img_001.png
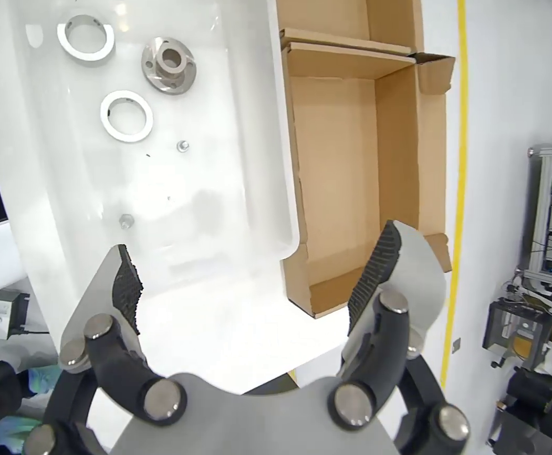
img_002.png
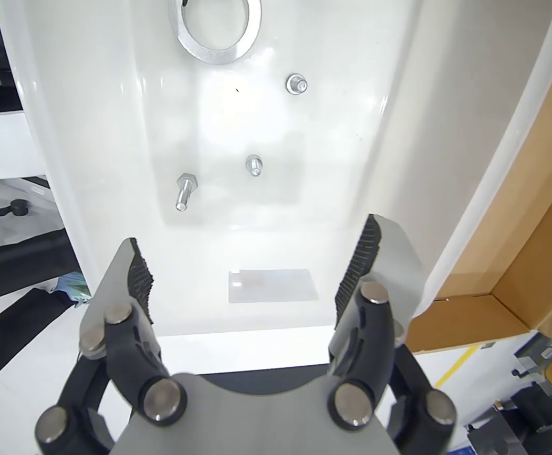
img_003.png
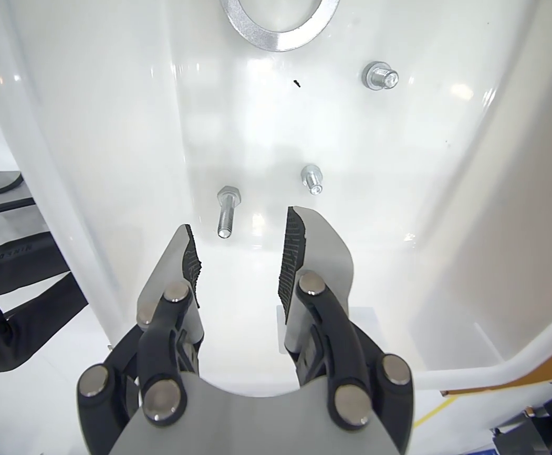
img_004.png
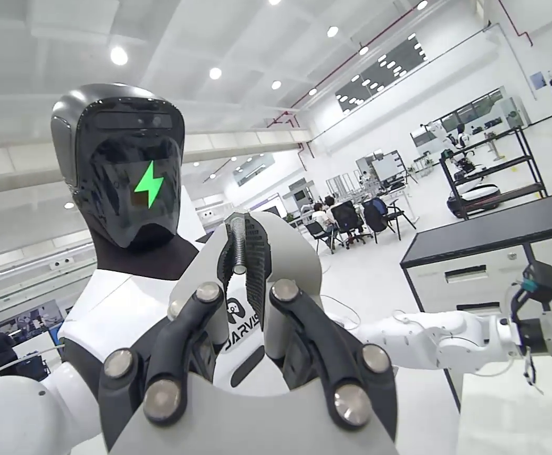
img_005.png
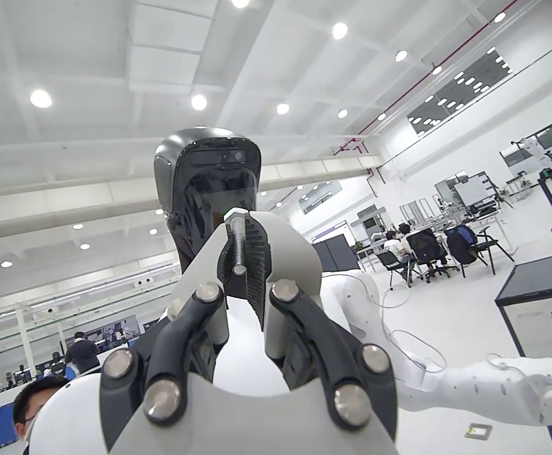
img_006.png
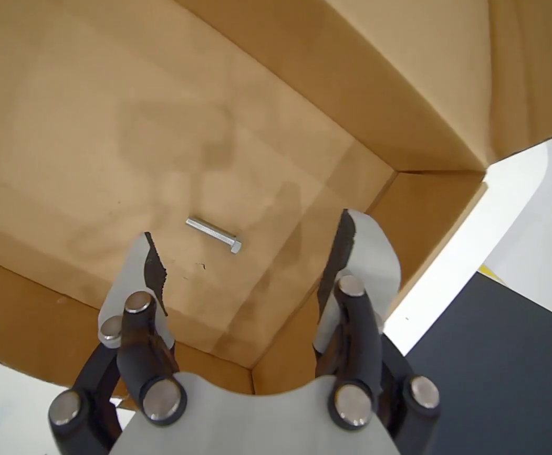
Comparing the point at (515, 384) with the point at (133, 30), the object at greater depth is the point at (515, 384).
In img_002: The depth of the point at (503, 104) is 11.6 cm.
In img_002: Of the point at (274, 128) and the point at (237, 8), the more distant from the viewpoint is the point at (274, 128).
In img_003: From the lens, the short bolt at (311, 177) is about 15.1 cm away.
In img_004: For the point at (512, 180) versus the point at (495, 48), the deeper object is the point at (495, 48).
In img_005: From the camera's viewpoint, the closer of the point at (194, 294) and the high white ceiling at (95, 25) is the point at (194, 294).
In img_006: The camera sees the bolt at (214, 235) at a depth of 16.7 cm.
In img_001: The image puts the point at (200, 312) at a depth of 32.5 cm.
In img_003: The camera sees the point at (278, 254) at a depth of 19.8 cm.
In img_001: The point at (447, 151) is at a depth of 170.3 cm.
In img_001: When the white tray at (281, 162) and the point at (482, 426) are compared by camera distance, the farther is the point at (482, 426).
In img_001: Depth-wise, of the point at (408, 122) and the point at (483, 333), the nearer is the point at (408, 122).
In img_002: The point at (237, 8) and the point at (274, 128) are 7.3 cm apart.
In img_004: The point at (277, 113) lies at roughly 692.9 cm from the camera.
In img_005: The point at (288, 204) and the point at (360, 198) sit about 192.8 cm from each other.
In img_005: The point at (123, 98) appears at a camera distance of 329.1 cm.
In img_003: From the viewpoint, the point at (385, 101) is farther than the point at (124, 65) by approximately 2.3 cm.
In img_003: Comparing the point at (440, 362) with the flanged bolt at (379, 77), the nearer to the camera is the flanged bolt at (379, 77).
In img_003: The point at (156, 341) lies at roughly 6.8 cm from the camera.
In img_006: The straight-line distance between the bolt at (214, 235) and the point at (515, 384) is 83.6 cm.
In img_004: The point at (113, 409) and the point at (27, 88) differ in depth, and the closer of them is the point at (113, 409).
